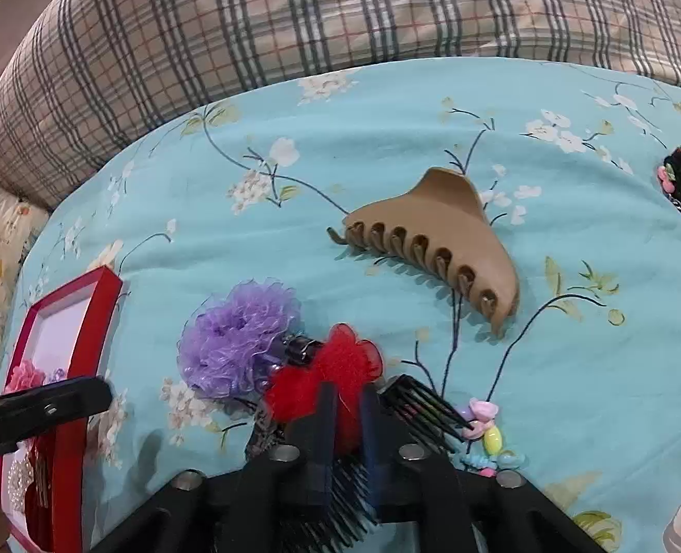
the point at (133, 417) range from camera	0.170 m
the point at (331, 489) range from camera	0.064 m
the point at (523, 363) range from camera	0.118 m
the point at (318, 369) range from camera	0.128 m
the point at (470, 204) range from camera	0.148 m
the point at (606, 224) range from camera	0.134 m
